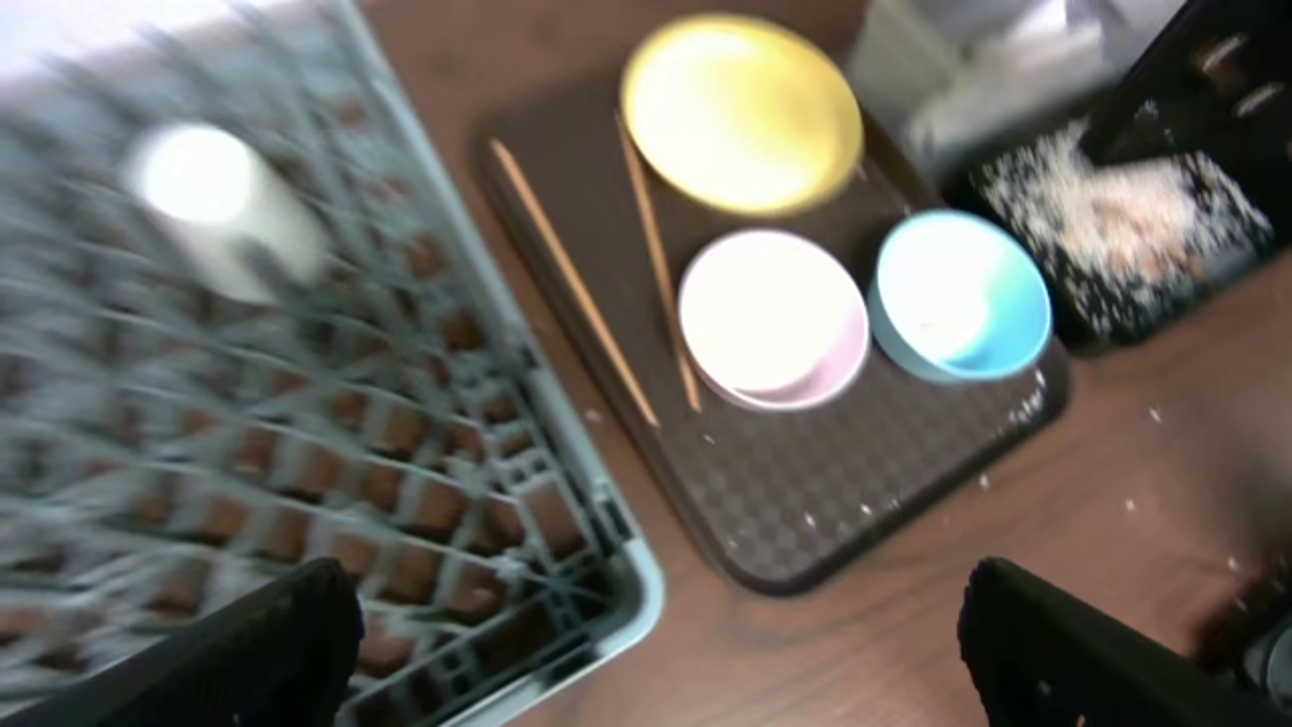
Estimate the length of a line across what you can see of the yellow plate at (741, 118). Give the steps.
Physical size ≈ 19.1 cm
Opposite edges: (631, 59), (851, 169)
Size in pixels = √((851 − 631)² + (169 − 59)²) = 246 px
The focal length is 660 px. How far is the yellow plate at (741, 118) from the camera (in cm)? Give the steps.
Depth = focal length × physical size ÷ size in pixels = 660 × 19.1 ÷ 246 = 51.2 cm
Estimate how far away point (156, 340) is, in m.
0.393
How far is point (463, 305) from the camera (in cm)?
42.6
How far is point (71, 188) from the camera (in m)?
0.425
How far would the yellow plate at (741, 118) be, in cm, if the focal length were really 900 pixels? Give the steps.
Depth = focal length × physical size ÷ size in pixels = 900 × 19.1 ÷ 246 = 69.9 cm
